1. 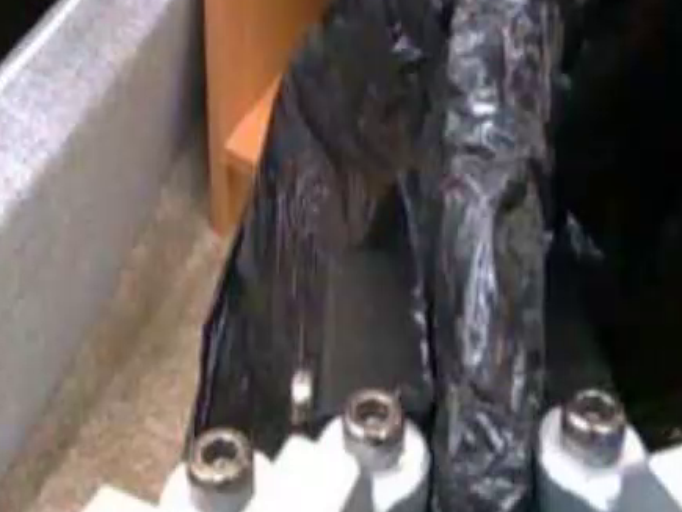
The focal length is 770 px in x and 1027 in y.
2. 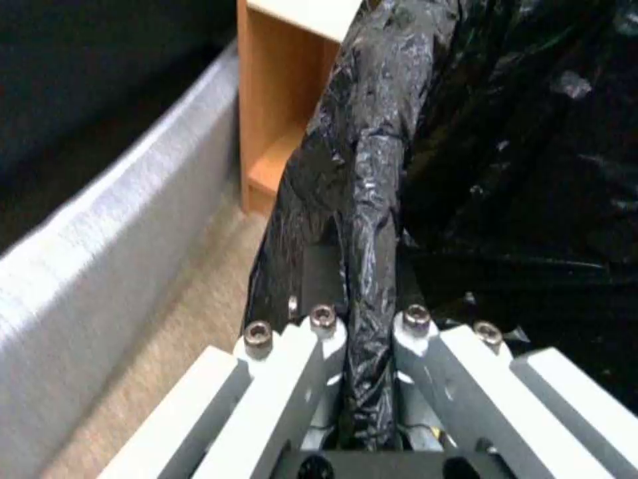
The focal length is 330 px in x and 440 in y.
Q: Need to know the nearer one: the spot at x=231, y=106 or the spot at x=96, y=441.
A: the spot at x=96, y=441
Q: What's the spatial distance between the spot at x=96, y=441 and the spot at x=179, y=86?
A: about 32.7 centimetres
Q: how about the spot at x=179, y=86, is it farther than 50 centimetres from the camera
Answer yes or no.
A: no
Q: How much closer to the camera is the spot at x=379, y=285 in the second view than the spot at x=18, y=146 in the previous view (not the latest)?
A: 28.7 centimetres
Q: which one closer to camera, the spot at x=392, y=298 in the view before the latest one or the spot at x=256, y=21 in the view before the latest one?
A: the spot at x=392, y=298 in the view before the latest one
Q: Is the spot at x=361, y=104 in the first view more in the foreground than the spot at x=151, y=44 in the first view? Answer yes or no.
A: yes
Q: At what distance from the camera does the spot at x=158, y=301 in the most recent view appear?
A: about 43.8 centimetres
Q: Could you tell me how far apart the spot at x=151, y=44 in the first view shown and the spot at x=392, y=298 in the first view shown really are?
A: about 39.4 centimetres
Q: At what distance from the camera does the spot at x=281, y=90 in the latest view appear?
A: about 54.3 centimetres
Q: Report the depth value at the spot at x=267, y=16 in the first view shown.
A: about 54.2 centimetres
